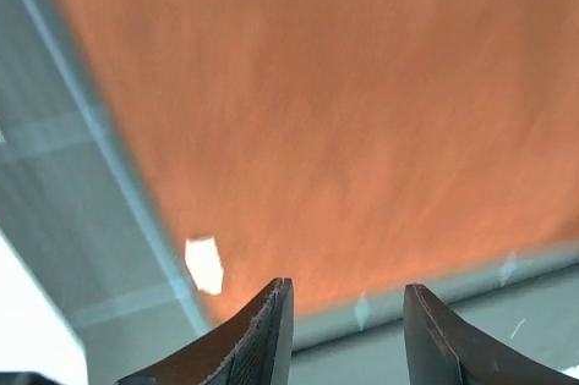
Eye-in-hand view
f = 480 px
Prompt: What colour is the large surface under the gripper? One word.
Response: Orange

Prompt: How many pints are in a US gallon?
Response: Eight pints

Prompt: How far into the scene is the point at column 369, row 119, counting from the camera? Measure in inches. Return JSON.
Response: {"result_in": 10.2}

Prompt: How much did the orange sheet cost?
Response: Can't tell from the photo.

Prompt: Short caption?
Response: Gripper above an orange surface with a small white piece

